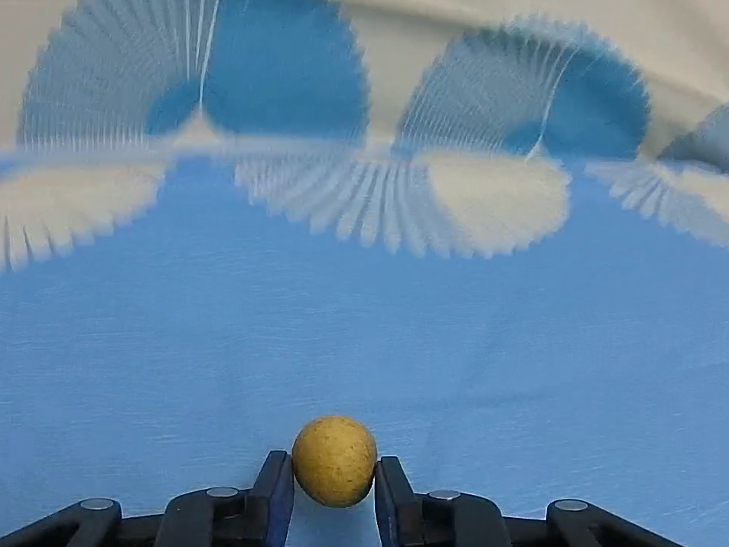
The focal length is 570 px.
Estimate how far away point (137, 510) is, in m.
0.180
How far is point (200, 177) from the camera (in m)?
0.375
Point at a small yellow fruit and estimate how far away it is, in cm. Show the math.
Location: (335, 460)
Edge pixels: (323, 506), (342, 416)
Apparent size = sqrt((342 - 323)^2 + (506 - 416)^2) = 92 px
Physical size: about 2.4 cm
Depth = focal length * physical size / apparent size = 570 * 2.4 / 92 = 14.9 cm
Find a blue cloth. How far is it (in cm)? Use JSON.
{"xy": [568, 371], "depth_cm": 25.7}
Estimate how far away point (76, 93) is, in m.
0.372
